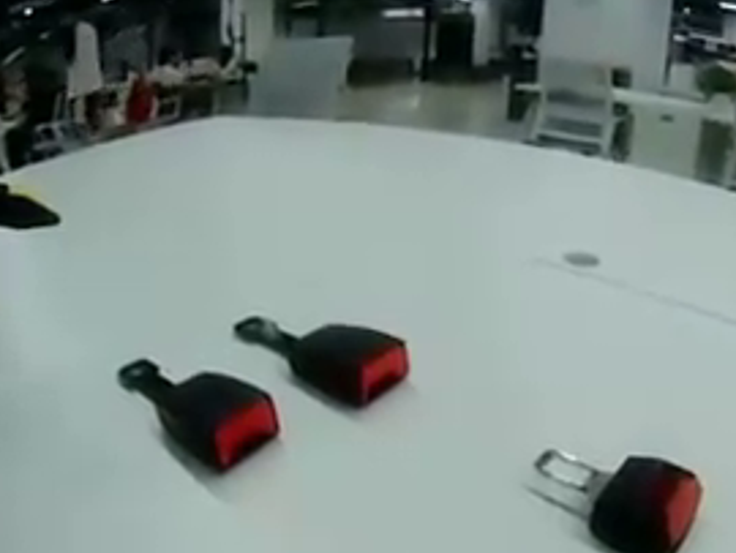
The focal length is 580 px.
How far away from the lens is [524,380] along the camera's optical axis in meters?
0.402

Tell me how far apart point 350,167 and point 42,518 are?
2.962 feet

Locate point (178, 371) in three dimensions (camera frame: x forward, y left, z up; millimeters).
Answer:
(434, 151, -69)

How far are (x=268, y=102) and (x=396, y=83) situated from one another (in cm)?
493.9

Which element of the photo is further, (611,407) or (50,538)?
(611,407)

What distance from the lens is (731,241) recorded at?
2.419 feet

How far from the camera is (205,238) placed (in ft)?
2.428

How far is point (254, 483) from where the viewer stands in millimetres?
311

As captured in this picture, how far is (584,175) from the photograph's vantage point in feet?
3.520

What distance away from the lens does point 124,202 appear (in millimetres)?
979

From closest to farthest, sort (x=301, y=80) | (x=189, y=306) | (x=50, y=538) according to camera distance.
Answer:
(x=50, y=538) → (x=189, y=306) → (x=301, y=80)

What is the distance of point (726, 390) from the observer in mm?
375

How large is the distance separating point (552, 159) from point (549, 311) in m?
0.797

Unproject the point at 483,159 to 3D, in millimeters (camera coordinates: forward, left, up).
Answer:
(1187, -236, 252)

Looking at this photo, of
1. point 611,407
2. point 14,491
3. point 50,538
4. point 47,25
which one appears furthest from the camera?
point 47,25

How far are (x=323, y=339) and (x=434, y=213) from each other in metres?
0.434

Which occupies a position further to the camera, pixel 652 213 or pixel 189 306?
pixel 652 213

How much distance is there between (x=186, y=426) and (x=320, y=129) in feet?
4.695

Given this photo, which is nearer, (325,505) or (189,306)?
(325,505)

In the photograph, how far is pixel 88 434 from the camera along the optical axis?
1.178 ft

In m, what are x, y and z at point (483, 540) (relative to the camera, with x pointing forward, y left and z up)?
(0.262, -0.056, -0.132)

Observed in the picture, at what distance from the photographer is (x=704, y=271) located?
2.029 feet

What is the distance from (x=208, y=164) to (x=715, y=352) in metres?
1.074
